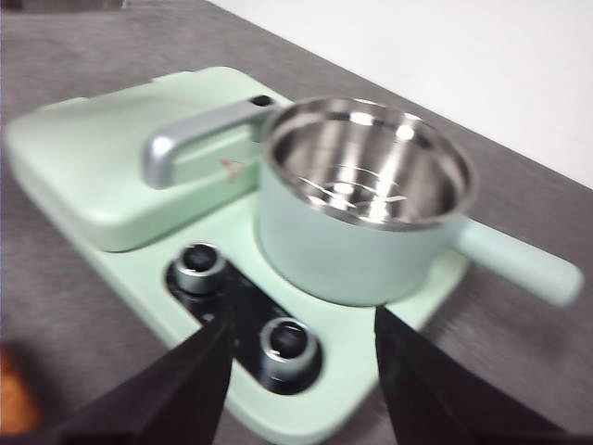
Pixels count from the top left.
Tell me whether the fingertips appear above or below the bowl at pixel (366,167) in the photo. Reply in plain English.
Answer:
In the photo, the fingertips are below the bowl at pixel (366,167).
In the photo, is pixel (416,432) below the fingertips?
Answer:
Yes.
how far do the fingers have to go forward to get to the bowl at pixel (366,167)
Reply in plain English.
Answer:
0.251 metres.
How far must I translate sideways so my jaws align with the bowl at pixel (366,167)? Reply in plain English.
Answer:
0.054 metres right, roughly.
